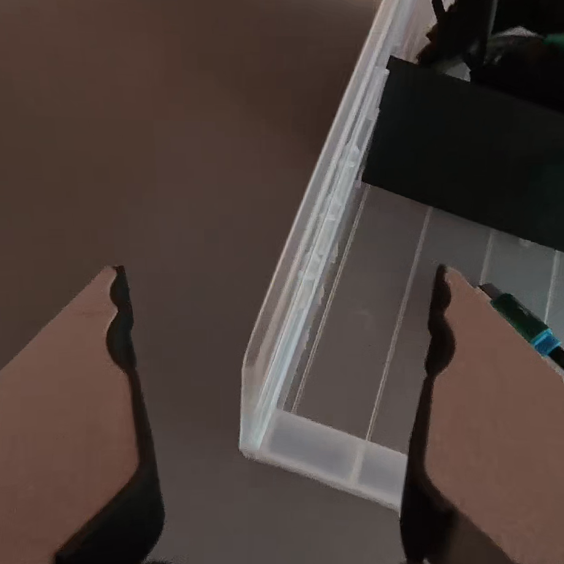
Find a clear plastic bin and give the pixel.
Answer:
(305, 282)

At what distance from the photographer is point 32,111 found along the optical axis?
0.268 m

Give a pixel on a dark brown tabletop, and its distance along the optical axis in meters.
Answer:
(13, 41), 0.286 meters

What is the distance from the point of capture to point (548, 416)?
0.082m

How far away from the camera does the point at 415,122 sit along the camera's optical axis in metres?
0.213

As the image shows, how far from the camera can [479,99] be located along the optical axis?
0.630ft

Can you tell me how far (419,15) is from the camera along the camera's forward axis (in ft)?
0.976

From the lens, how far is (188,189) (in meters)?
0.257

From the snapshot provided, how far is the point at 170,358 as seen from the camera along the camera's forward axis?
0.723 feet

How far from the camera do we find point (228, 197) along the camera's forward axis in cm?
25.7

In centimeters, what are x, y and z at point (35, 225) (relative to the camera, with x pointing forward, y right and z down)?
(24.1, -12.0, -2.6)

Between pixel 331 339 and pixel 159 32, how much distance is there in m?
0.208

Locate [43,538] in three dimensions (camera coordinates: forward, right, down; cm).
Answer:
(6.2, -3.1, 3.3)
